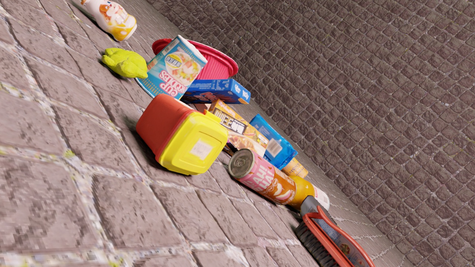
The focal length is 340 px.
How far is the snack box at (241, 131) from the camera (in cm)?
69.7
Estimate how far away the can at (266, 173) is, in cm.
62.0
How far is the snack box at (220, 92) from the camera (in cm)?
69.3
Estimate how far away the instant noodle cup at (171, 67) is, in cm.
62.3
